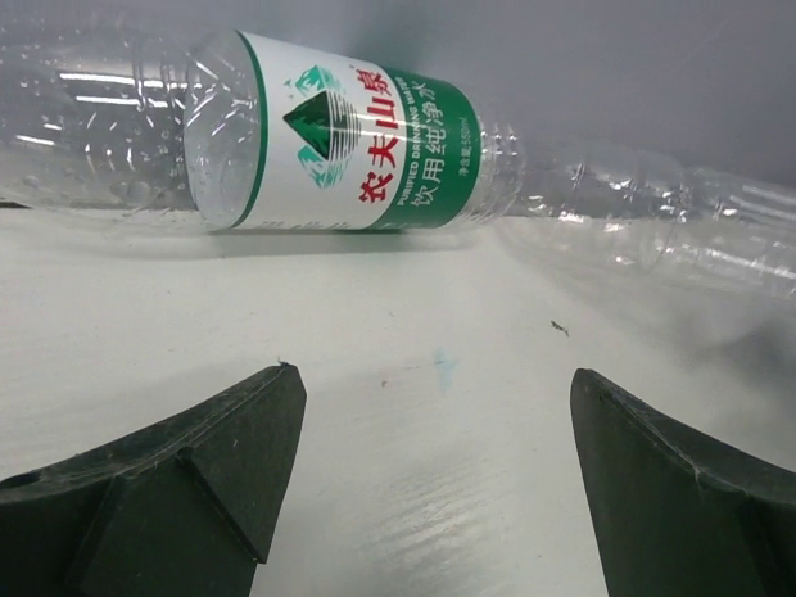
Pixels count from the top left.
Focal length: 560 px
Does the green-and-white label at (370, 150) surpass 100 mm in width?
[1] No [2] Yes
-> 1
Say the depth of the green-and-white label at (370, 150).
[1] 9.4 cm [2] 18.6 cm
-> 2
